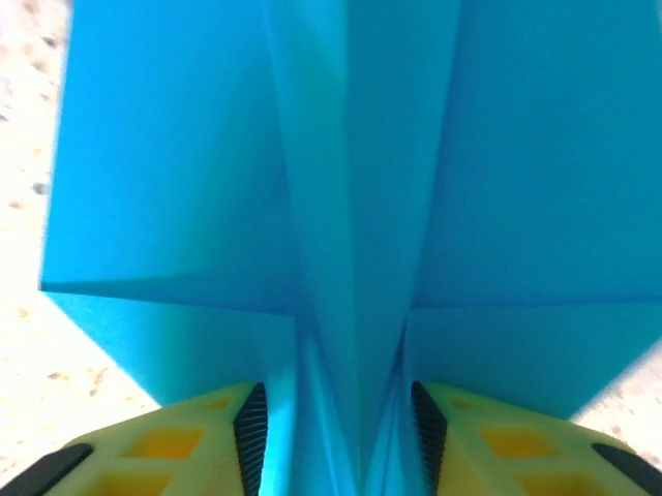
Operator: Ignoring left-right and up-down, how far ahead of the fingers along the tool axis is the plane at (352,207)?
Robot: 1.2 cm
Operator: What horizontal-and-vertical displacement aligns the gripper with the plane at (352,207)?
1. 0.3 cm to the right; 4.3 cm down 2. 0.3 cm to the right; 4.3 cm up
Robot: 2
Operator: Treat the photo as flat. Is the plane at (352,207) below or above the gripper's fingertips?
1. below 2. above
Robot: 2
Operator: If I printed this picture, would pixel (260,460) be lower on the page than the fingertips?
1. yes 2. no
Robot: 1
